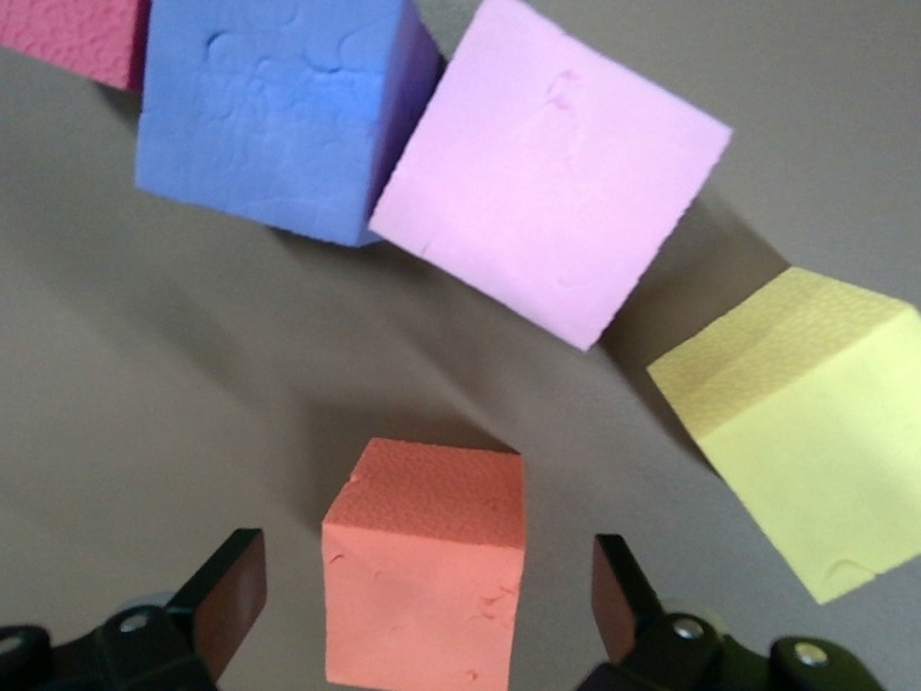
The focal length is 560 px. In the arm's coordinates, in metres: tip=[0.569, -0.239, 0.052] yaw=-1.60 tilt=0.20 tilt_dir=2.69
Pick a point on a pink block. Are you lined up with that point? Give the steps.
Pink block: at (423, 529)
Where the gripper would land: (430, 562)
Error right in the picture: about -0.002 m
Error up in the picture: about 0.009 m
Picture right, in the arm's axes = (cos(yaw), sin(yaw)) = (cos(-1.60), sin(-1.60)) = (-0.029, -1.000)
Picture up, in the arm's axes = (-sin(yaw), cos(yaw)) = (1.000, -0.029)
Move = error right * picture right + error up * picture up = -0.002 * (-0.029, -1.000) + 0.009 * (1.000, -0.029) = (0.009, 0.002) m
Target = tip + move = (0.569, -0.239) + (0.009, 0.002) = (0.578, -0.237) m
Length of the move = sqrt(0.009^2 + 0.002^2) = 0.009 m
Lined up (within 0.02 m)? 0.009 < 0.02, so yes
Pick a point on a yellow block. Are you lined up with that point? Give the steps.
Yellow block: at (795, 392)
Where the gripper would land: (430, 562)
Error right in the picture: about 0.094 m
Error up in the picture: about 0.055 m
Picture right, in the arm's axes = (cos(yaw), sin(yaw)) = (cos(-1.60), sin(-1.60)) = (-0.029, -1.000)
Picture up, in the arm's axes = (-sin(yaw), cos(yaw)) = (1.000, -0.029)
Move = error right * picture right + error up * picture up = 0.094 * (-0.029, -1.000) + 0.055 * (1.000, -0.029) = (0.052, -0.096) m
Target = tip + move = (0.569, -0.239) + (0.052, -0.096) = (0.621, -0.335) m
Length of the move = sqrt(0.052^2 + (-0.096)^2) = 0.109 m
Lined up (within 0.02 m)? 0.109 >= 0.02, so no
